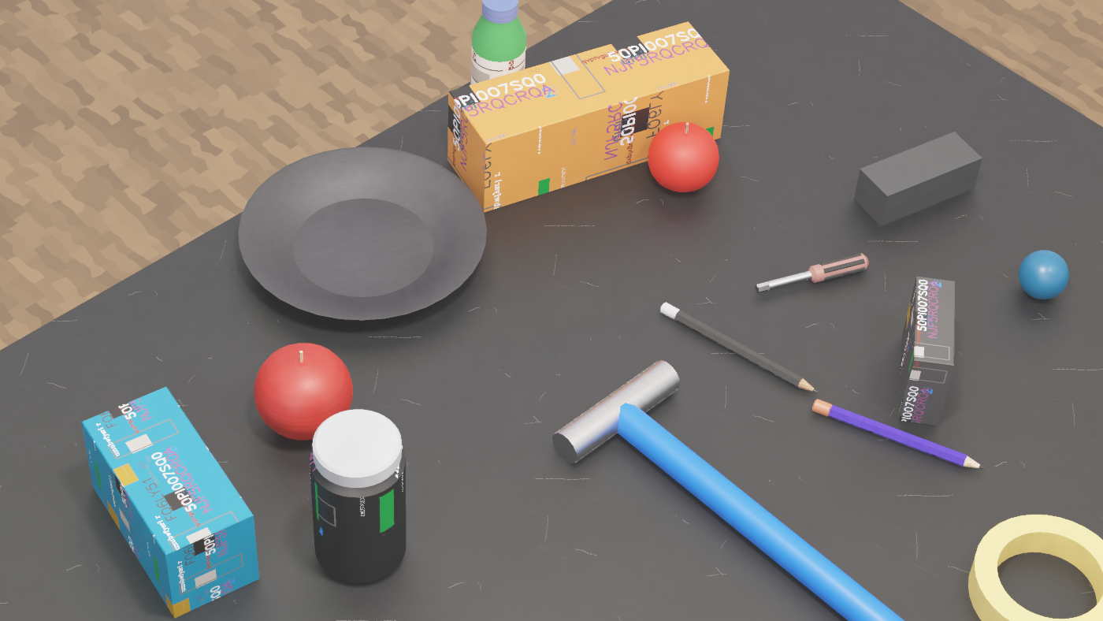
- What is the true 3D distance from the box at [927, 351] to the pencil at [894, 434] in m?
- 0.07 m.
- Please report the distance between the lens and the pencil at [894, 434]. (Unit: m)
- 1.60 m.
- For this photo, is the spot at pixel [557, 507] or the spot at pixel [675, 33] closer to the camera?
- The spot at pixel [557, 507].
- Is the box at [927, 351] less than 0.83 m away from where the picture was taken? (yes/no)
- No.
